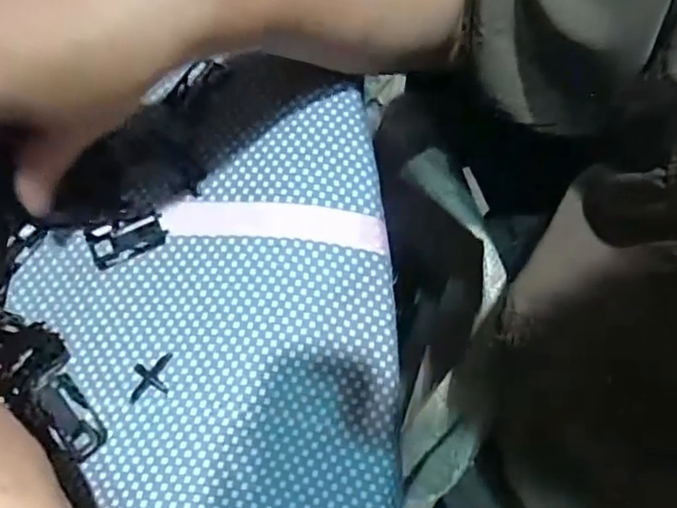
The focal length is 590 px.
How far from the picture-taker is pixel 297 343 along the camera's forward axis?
29.0 cm

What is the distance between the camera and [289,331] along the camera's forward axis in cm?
29.1

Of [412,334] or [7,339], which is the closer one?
[7,339]

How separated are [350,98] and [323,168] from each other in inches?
1.70

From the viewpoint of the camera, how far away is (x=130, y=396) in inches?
11.29

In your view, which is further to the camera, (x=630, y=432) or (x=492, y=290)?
(x=492, y=290)

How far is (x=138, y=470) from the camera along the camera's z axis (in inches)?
10.94

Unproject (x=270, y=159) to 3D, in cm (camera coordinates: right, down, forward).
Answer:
(-3.6, -5.0, 31.4)

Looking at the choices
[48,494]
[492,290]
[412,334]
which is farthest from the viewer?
[412,334]

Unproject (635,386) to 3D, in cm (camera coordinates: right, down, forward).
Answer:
(13.7, 6.1, 27.2)

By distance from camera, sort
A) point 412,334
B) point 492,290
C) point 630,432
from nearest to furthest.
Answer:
point 630,432 < point 492,290 < point 412,334

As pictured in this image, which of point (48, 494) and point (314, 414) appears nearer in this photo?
point (48, 494)

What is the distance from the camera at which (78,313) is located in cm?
30.0

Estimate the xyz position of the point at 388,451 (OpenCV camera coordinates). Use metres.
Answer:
(0.023, 0.092, 0.275)

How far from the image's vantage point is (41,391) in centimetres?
28.1

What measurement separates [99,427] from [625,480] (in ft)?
0.800

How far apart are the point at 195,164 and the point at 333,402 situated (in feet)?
0.470

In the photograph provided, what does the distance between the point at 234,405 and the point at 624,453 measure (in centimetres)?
18.1

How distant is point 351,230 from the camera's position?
0.995ft

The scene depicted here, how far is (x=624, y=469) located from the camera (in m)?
0.265

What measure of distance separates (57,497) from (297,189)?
175mm

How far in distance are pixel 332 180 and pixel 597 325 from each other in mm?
151

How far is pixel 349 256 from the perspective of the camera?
30.0 centimetres
